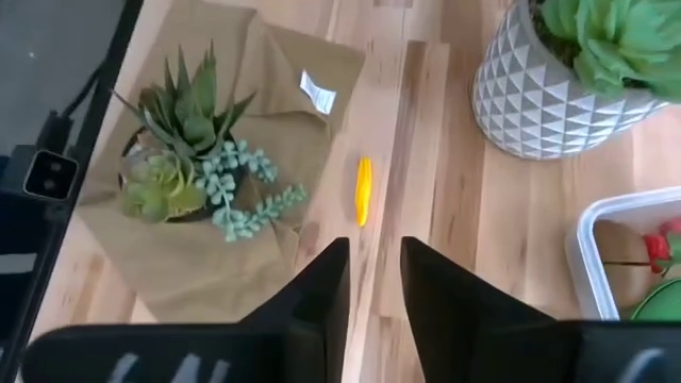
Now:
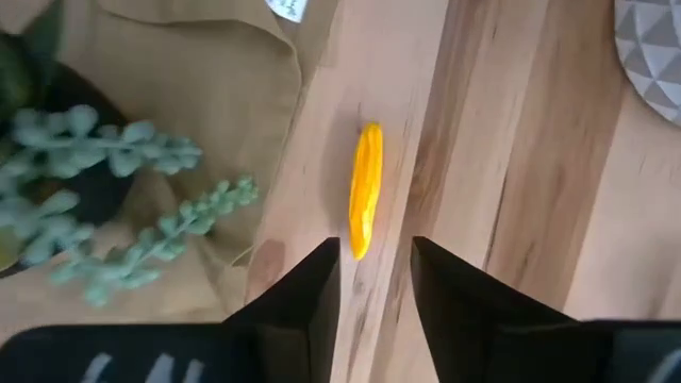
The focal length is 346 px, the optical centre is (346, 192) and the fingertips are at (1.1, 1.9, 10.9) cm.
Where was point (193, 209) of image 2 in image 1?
[272, 199]
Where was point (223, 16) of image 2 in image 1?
[296, 109]
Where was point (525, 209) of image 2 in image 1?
[447, 197]
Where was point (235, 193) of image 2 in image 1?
[295, 192]
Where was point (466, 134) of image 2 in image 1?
[413, 161]
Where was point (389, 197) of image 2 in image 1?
[377, 192]
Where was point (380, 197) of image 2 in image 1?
[371, 192]
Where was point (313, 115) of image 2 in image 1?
[336, 154]
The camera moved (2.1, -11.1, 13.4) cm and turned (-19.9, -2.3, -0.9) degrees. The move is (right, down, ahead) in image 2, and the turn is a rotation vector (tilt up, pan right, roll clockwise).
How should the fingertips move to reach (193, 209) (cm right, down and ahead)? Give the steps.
In image 1: (272, 199)
Lens distortion: small
Without the rotation = (272, 199) rotated by (19.9, 2.3, 0.9) degrees = (284, 74)
Parallax in y = 74 − 209 = -135 px
Pixels from centre = 74 − 192 = -118 px
Depth = (focal length × move down − pixels from centre × move ahead) ÷ parallax = (346 × (-11.1) − (-118) × 13.4) ÷ (-135) = (-3840.6 − (-1581.2)) ÷ (-135) = -2259.4 ÷ (-135) = 16.7 cm
Right of the camera = (x − centre x) × depth ÷ focal length = (193 − 346) × 16.7 ÷ 346 = -7.4 cm
Down from the camera = (y − centre y) × depth ÷ focal length = (209 − 192) × 16.7 ÷ 346 = 0.8 cm
Offset = (right, down, depth) − fingertips = (-7.4, 0.8, 16.7) − (1.1, 1.9, 10.9) = (-8.5, -1.1, 5.8) cm
Between the fingers? no
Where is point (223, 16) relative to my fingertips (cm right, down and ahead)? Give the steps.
In image 1: (296, 109)
Lens distortion: small
Without the rotation = (296, 109) rotated by (19.9, 2.3, 0.9) degrees = (306, -36)
Parallax in x = 306 − 223 = 83 px
Pixels from centre = 306 − 346 = -40 px
Depth = (focal length × move right − pixels from centre × move ahead) ÷ parallax = (346 × 2.1 − (-40) × 13.4) ÷ 83 = (726.6 − (-536)) ÷ 83 = 1262.6 ÷ 83 = 15.2 cm
Right of the camera = (x − centre x) × depth ÷ focal length = (223 − 346) × 15.2 ÷ 346 = -5.4 cm
Down from the camera = (y − centre y) × depth ÷ focal length = (16 − 192) × 15.2 ÷ 346 = -7.7 cm
Offset = (right, down, depth) − fingertips = (-5.4, -7.7, 15.2) − (1.1, 1.9, 10.9) = (-6.5, -9.6, 4.3) cm
Between the fingers? no
